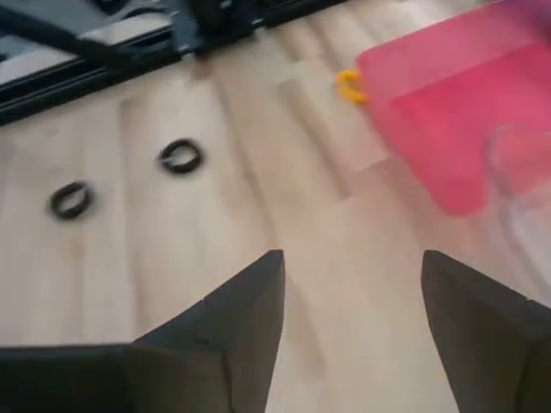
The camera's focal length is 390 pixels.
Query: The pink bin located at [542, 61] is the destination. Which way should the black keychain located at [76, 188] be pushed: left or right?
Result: right
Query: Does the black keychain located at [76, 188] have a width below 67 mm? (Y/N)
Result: Y
